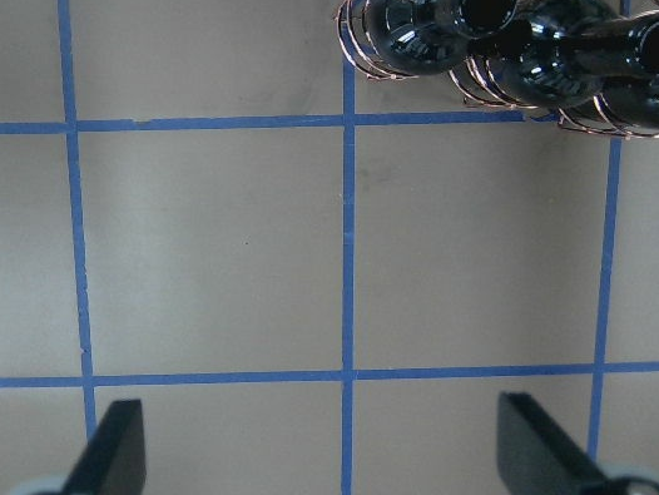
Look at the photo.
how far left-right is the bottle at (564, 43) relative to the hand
Right by 15.0 cm.
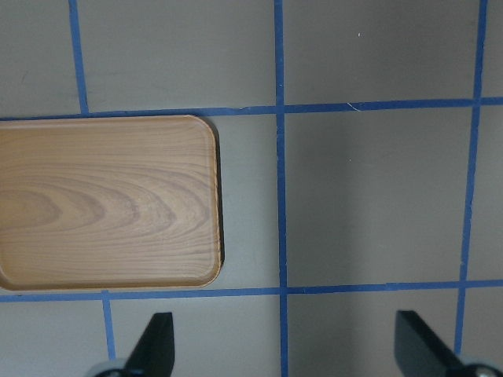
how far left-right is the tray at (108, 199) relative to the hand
Left by 20.2 cm.
